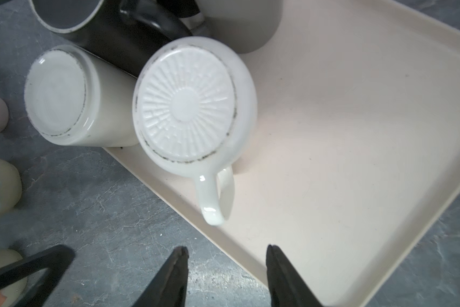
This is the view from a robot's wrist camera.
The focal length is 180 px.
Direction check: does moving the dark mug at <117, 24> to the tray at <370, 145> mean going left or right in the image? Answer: Right.
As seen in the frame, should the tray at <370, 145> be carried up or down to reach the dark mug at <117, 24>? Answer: Up.
